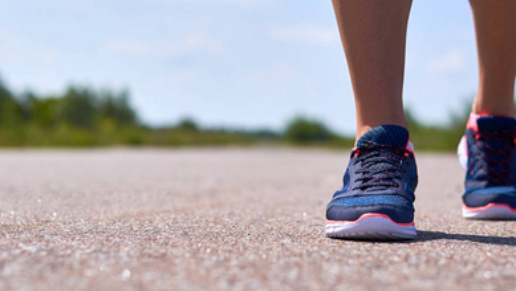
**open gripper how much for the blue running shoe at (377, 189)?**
8.3 centimeters

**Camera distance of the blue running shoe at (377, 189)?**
101.2 centimeters

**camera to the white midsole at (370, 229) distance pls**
95.4 centimeters

